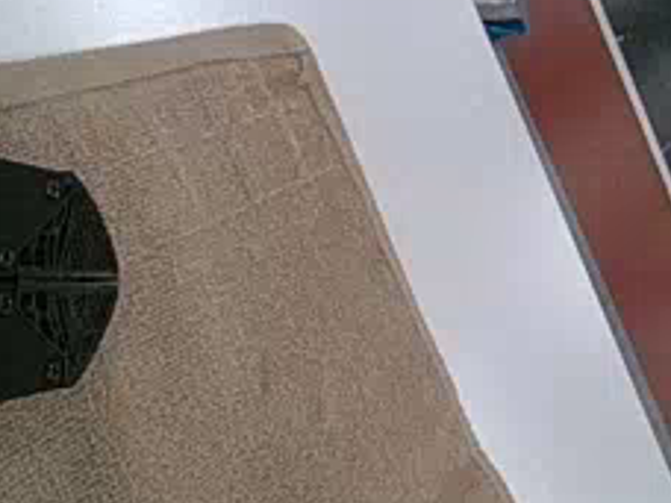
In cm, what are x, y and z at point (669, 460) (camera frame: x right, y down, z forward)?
(115.6, 72.5, 217.3)

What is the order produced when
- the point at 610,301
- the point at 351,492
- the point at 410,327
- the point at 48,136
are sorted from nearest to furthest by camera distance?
the point at 48,136, the point at 351,492, the point at 410,327, the point at 610,301

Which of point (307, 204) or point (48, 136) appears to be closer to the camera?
point (48, 136)

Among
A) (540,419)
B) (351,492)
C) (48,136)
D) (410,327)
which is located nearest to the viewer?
(48,136)

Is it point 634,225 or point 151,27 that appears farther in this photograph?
point 634,225

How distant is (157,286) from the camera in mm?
222

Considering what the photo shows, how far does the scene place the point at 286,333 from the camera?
0.827 feet

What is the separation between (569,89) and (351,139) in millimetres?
2246

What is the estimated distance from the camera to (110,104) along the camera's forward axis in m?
0.228

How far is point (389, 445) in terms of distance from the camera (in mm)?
273

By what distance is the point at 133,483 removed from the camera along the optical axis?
0.200 metres

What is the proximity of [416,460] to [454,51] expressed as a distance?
237mm

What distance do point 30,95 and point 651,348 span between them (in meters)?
2.451

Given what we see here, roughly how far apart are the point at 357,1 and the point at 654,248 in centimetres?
249.5

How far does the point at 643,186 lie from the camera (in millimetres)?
2569

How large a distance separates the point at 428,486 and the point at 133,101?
20.3cm

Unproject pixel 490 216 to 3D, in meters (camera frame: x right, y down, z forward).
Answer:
(0.089, -0.020, 0.368)

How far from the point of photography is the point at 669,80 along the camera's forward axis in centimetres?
307.3

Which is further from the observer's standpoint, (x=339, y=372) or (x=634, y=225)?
(x=634, y=225)

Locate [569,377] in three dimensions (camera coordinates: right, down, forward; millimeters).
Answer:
(141, 77, 382)

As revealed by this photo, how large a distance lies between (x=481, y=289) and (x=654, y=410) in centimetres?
217.2

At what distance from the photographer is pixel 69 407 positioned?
0.194 metres

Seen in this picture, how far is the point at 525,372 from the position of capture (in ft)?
1.170
